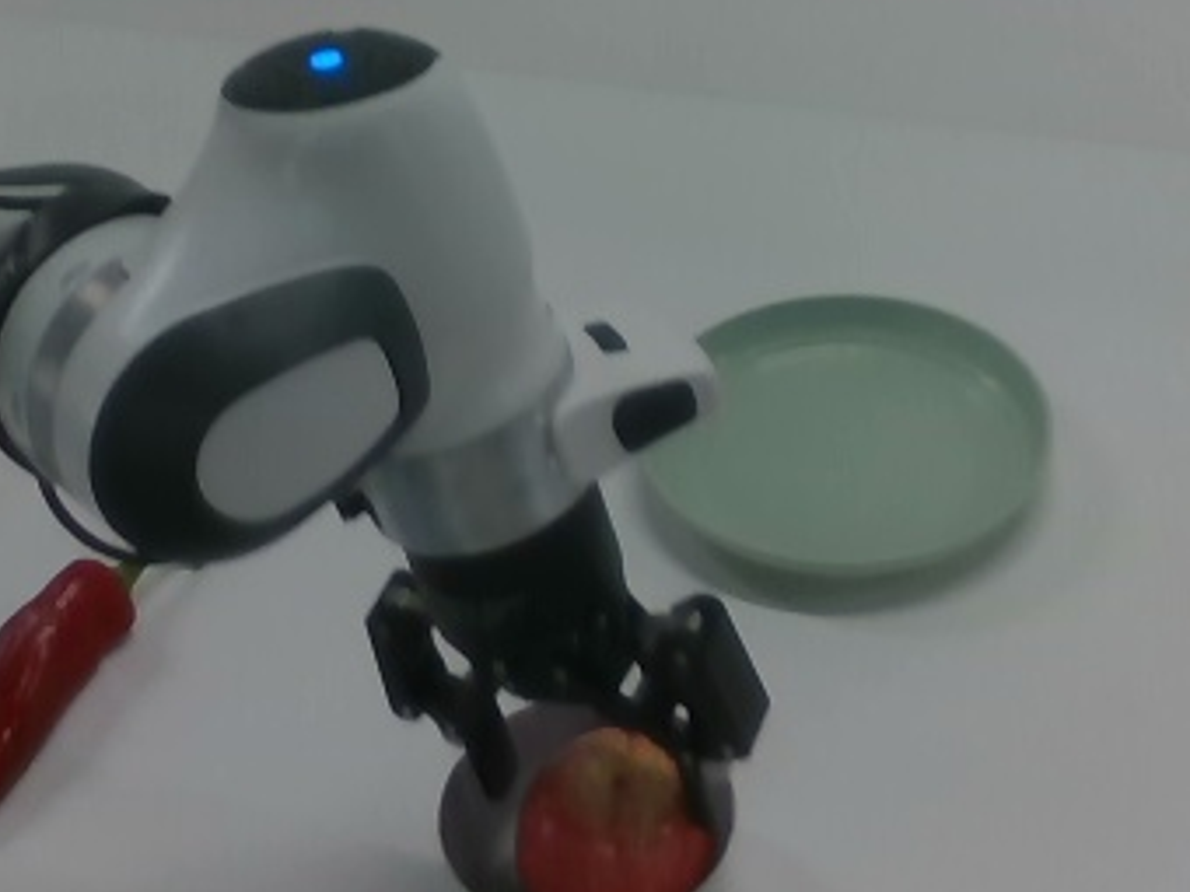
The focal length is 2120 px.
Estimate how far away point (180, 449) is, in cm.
61.9
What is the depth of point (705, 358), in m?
0.73
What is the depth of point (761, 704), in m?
0.78
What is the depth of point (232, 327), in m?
0.63
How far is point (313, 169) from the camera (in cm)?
64.1
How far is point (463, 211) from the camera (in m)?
0.67
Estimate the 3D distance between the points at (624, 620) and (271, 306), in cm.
21.7
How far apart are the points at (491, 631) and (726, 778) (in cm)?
12.1
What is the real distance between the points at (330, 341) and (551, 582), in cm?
15.8
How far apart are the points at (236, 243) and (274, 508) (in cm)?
8.1
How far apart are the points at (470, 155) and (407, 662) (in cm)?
25.0
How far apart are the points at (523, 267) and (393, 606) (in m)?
0.19
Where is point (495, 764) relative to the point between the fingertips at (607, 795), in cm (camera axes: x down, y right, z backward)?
-0.9, -4.4, -1.1
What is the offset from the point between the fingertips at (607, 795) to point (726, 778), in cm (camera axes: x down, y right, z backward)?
-1.9, 4.1, 4.2
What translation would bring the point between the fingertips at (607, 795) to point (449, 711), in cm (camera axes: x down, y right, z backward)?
-3.6, -6.2, 1.0
